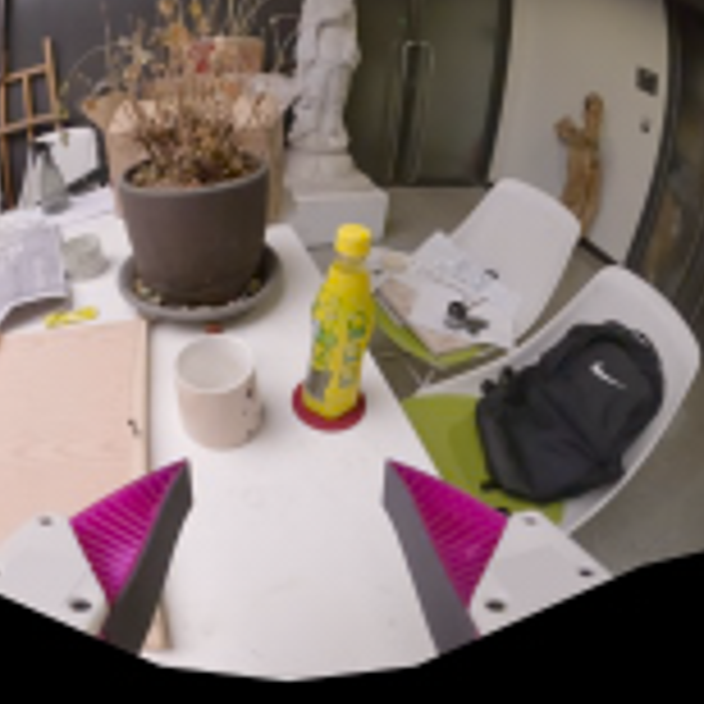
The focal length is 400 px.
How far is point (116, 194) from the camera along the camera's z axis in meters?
0.782

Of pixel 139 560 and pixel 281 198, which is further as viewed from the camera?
pixel 281 198

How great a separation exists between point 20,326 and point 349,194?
2014 mm

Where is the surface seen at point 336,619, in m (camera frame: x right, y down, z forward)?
(-0.004, 0.243, 0.302)

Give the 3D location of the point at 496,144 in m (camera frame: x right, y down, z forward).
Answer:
(1.543, -2.034, 3.469)

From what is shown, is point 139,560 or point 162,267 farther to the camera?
point 162,267

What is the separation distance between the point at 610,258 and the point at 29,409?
3.684m

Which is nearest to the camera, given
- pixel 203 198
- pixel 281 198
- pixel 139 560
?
pixel 139 560

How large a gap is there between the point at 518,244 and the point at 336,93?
1.511 meters

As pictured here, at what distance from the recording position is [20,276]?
0.557 meters

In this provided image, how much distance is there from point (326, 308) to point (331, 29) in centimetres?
212.4

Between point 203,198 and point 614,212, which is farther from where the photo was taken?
point 614,212

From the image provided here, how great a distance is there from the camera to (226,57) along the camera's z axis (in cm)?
42.4

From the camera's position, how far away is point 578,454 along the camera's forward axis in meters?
0.697

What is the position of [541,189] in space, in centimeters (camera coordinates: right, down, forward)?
(184.6, -145.0, 322.9)

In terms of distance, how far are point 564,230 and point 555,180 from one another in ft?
8.709

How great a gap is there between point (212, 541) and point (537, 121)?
3.965 meters

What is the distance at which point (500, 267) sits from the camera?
1.270 m

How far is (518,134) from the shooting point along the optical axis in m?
3.204

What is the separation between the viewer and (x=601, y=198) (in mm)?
2697

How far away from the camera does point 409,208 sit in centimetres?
304.6

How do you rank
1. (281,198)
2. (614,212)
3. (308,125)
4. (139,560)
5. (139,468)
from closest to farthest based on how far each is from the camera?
(139,560) < (139,468) < (281,198) < (308,125) < (614,212)

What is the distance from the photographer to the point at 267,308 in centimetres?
60.9
